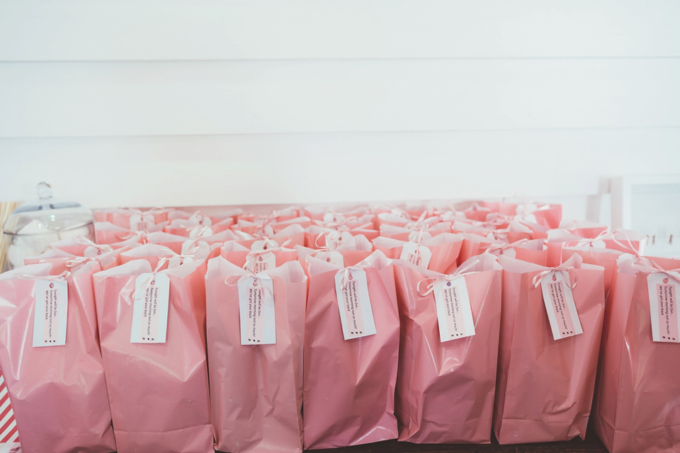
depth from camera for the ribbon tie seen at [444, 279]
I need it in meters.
0.556

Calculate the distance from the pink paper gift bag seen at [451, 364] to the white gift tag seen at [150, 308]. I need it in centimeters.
36.9

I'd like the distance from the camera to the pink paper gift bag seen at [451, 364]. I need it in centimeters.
56.0

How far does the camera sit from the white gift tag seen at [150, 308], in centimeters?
54.4

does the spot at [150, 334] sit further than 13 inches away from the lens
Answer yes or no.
Yes

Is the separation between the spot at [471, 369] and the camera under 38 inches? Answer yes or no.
Yes

